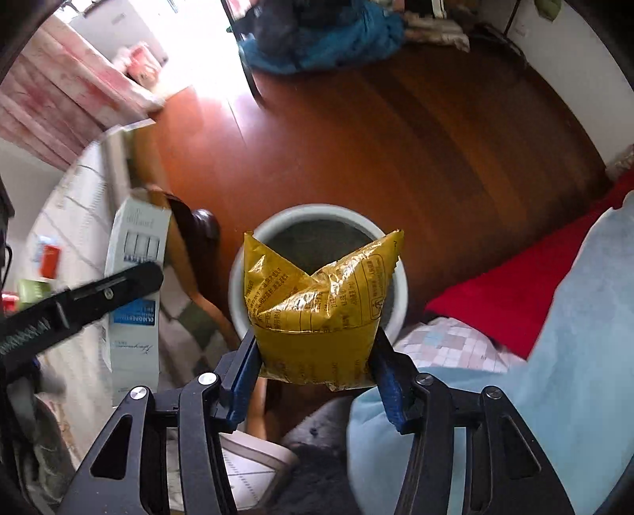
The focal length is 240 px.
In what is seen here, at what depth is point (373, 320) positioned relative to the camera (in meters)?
0.089

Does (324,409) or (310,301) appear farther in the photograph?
(324,409)

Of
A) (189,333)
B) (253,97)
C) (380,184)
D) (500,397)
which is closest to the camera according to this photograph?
(500,397)

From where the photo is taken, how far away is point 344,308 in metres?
0.085

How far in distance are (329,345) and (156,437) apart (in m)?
0.075

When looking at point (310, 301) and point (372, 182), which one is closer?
point (310, 301)

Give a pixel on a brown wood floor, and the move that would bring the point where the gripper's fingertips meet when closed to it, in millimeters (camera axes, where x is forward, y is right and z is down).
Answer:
(416, 159), offset (495, 293, -357)

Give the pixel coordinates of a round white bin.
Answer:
[398, 277]

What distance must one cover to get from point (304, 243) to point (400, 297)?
18.9cm

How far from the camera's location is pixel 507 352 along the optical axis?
182mm

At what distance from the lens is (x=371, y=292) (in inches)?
3.45

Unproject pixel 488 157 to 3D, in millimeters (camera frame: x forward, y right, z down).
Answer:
(592, 568, -363)

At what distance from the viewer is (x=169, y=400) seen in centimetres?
6.8

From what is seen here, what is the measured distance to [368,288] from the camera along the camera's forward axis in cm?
8.7

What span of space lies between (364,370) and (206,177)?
0.796 metres

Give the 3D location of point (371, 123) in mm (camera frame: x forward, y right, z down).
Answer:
(655, 173, -453)

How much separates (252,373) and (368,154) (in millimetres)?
690

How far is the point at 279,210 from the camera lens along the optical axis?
0.654 metres

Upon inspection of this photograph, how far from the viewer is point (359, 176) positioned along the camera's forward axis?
2.095 feet
